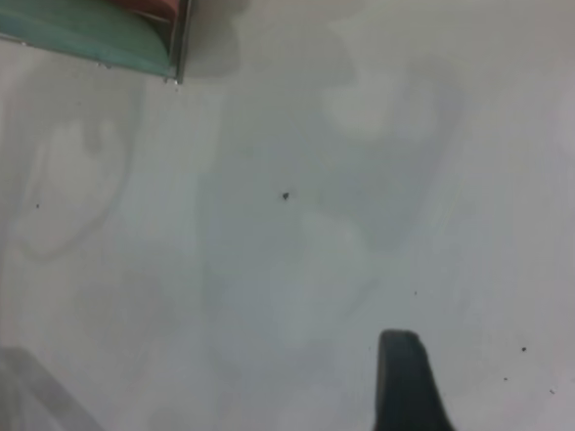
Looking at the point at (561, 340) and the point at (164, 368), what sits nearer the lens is the point at (561, 340).
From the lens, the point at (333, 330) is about 334 millimeters away.
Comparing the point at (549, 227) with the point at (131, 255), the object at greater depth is the point at (131, 255).
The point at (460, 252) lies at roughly 289 millimeters from the camera.
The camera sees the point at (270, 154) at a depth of 365 millimeters.
